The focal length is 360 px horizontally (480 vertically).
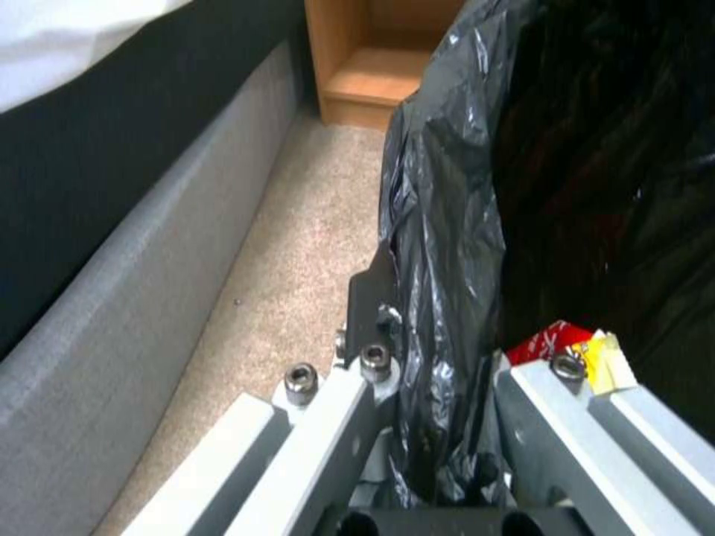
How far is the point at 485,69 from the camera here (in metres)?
0.116

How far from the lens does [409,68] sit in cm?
82.3

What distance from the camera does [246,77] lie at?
0.586m

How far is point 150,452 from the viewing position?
17.56 inches

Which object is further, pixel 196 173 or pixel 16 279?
pixel 196 173

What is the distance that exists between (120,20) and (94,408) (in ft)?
0.990

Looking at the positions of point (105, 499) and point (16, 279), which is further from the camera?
point (105, 499)

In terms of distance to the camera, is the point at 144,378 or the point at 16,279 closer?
the point at 16,279

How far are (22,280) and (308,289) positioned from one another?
0.333 meters

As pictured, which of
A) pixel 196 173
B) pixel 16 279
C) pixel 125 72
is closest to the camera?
pixel 16 279

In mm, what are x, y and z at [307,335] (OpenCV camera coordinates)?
(-70, 68, 515)

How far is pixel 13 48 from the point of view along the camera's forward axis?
286 millimetres

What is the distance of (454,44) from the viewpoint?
0.402 feet

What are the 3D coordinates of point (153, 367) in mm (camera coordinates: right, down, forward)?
(-253, 89, 445)

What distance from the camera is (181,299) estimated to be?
48.4 cm

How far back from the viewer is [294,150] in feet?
2.613

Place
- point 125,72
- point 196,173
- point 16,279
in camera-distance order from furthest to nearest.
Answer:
1. point 196,173
2. point 125,72
3. point 16,279

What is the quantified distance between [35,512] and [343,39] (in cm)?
81.3

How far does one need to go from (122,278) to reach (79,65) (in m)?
0.162

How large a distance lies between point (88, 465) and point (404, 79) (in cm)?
74.0

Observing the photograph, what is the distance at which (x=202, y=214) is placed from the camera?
516 millimetres

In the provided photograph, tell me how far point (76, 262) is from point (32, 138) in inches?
3.92

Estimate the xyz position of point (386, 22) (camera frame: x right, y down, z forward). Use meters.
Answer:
(0.079, -0.493, 0.948)
